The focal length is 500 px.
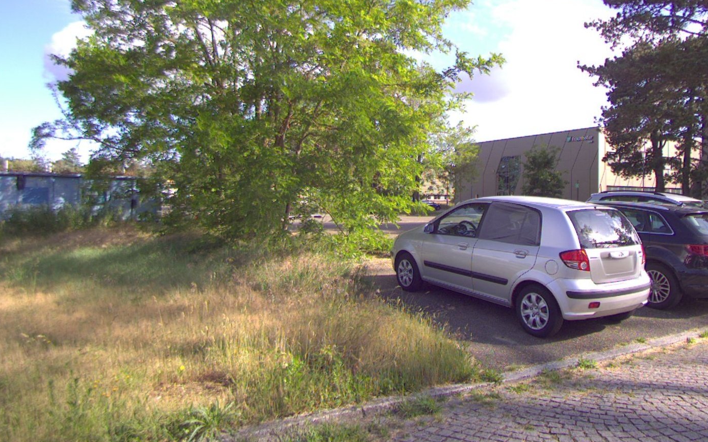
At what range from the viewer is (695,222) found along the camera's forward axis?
6590 millimetres

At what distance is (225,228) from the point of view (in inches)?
372

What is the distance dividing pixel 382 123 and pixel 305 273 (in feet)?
7.73

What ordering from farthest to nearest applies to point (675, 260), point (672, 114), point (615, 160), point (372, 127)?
point (615, 160) > point (672, 114) > point (372, 127) > point (675, 260)

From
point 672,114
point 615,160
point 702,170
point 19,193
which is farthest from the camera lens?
point 615,160

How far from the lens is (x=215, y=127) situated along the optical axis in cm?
739

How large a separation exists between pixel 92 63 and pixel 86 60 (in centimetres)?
166

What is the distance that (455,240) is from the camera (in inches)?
259

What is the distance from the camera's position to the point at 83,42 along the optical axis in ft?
25.0

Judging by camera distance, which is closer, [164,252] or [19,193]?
[164,252]

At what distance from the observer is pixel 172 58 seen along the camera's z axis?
951 cm

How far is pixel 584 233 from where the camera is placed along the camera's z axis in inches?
236

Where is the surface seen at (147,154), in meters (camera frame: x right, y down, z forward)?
(-2.91, -0.92, 7.30)

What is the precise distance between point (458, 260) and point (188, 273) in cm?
411

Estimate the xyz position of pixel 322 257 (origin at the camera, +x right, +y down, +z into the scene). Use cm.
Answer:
(-52, 58, 845)

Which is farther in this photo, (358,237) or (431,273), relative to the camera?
(358,237)

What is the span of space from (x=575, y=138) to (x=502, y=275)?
62.1 meters

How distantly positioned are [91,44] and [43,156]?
11.6 m

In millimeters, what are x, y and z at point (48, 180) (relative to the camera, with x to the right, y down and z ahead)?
(-9123, -1187, 15635)

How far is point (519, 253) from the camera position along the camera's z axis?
5645 millimetres

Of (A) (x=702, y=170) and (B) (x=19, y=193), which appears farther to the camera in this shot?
(A) (x=702, y=170)

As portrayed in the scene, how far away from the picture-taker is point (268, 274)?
791cm

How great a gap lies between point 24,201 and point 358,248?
1059 centimetres
